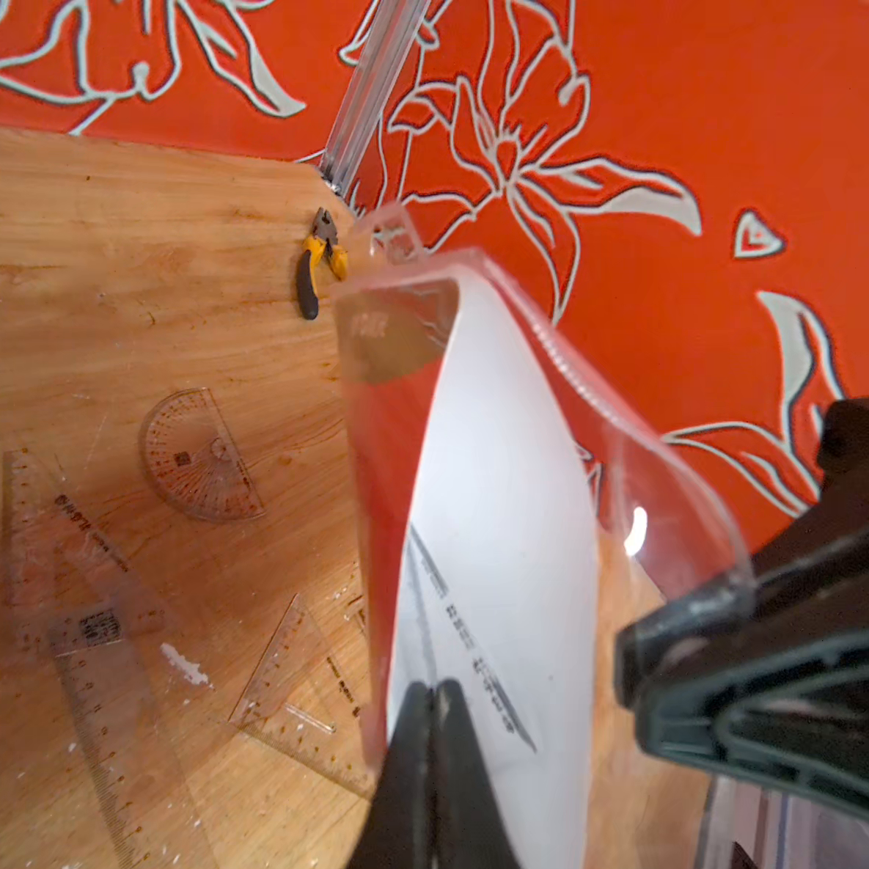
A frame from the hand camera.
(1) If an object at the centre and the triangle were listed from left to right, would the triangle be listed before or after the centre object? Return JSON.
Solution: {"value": "before"}
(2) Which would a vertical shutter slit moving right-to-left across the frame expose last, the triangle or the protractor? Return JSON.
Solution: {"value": "the triangle"}
